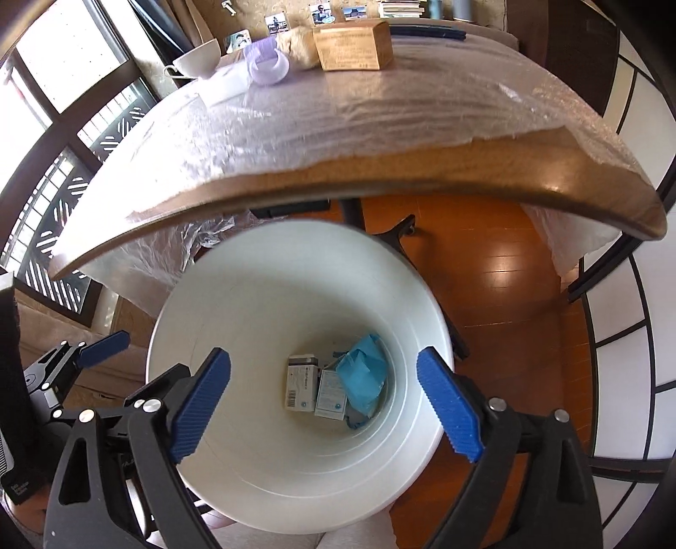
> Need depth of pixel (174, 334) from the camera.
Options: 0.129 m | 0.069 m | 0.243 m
0.243 m
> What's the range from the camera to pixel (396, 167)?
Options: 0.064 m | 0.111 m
0.111 m
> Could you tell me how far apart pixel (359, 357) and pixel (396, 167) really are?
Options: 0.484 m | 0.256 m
0.256 m
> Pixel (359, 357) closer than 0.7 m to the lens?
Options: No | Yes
Yes
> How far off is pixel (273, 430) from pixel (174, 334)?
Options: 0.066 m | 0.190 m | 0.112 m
0.190 m
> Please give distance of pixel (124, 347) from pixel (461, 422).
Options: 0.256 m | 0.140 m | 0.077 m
0.256 m
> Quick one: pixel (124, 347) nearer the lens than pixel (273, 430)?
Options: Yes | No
Yes
